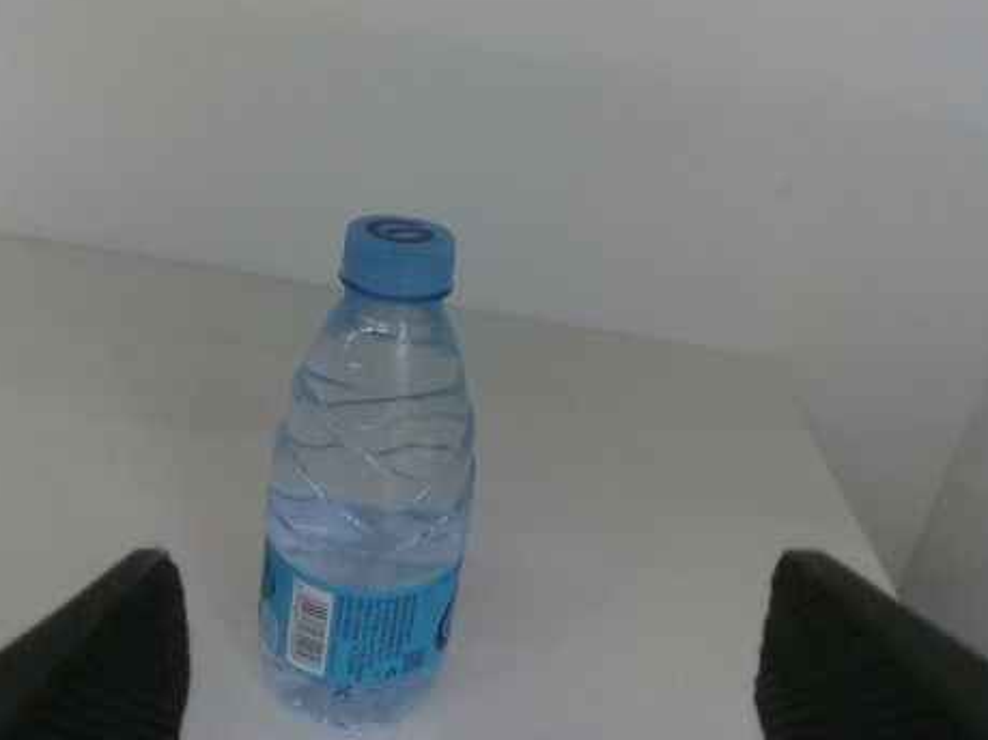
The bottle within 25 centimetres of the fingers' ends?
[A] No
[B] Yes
[B] Yes
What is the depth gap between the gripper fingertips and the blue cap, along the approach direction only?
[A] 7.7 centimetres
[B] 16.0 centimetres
[B] 16.0 centimetres
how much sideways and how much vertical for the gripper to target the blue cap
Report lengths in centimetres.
left: 1.6 centimetres / up: 0.5 centimetres
